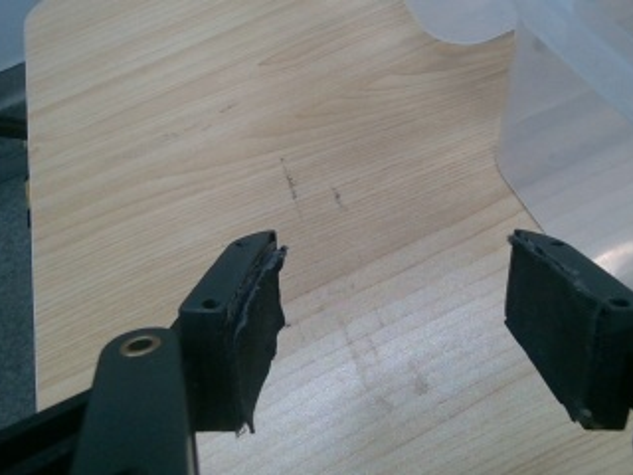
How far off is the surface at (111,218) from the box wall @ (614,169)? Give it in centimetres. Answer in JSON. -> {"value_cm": 24.7}
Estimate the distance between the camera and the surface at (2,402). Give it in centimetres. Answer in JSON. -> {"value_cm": 94.6}
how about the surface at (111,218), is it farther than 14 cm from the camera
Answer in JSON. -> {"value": true}
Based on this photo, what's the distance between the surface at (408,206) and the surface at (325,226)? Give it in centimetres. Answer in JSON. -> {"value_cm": 4.3}
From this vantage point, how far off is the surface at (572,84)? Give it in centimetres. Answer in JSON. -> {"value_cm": 13.4}
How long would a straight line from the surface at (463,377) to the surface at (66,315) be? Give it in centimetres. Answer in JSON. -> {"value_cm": 20.0}
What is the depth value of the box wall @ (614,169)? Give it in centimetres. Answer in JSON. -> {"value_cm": 13.5}
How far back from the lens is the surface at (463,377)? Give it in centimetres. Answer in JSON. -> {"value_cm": 17.2}
